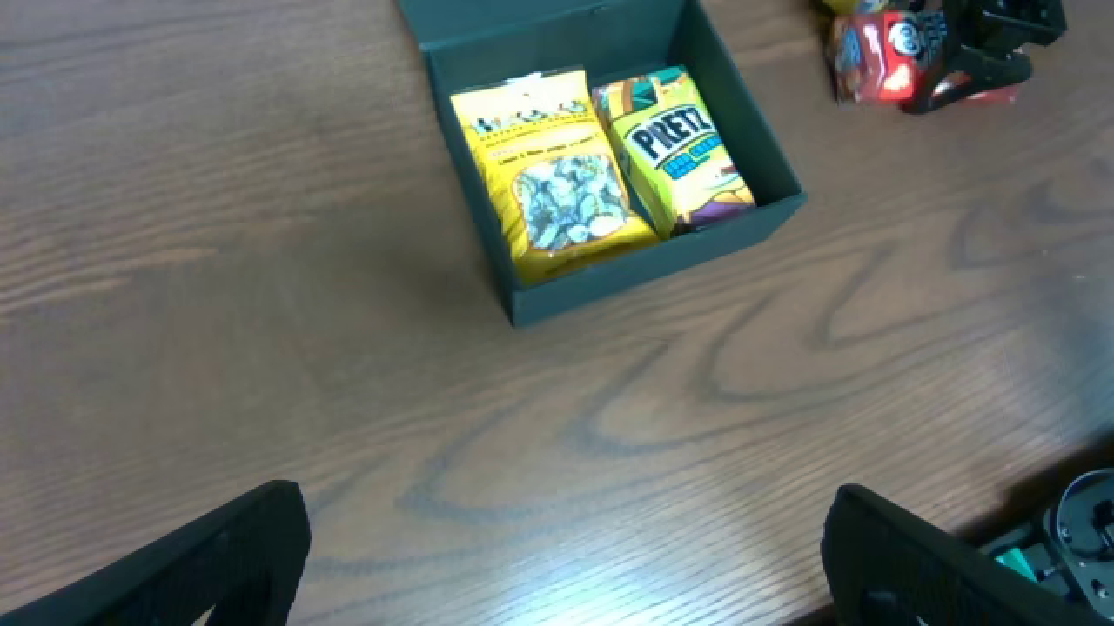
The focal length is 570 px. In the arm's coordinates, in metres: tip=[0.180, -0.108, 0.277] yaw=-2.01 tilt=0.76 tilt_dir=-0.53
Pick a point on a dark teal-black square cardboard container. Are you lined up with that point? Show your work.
Dark teal-black square cardboard container: pixel (489, 40)
Going straight down, the gripper lands at: (522, 496)
Error right in the picture ~ -0.032 m
Error up in the picture ~ 0.296 m
Picture right, in the arm's axes = (cos(yaw), sin(yaw)) = (cos(-2.01), sin(-2.01)) = (-0.425, -0.905)
Picture up, in the arm's axes = (-sin(yaw), cos(yaw)) = (0.905, -0.425)
Move = error right * picture right + error up * picture up = -0.032 * (-0.425, -0.905) + 0.296 * (0.905, -0.425) = (0.281, -0.097) m
New position = tip + move = (0.180, -0.108) + (0.281, -0.097) = (0.461, -0.205) m
Distance to move = sqrt(0.281**2 + (-0.097)**2) = 0.297 m
Lined up (within 0.02 m)? 0.297 >= 0.02, so no
